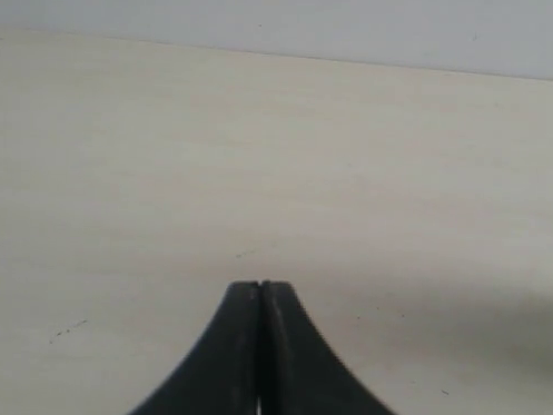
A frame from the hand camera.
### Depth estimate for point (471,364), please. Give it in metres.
0.328

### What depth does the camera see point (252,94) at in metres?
0.567

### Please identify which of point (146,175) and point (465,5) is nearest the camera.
point (146,175)

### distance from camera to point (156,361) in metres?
0.307

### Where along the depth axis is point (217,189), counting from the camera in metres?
0.433

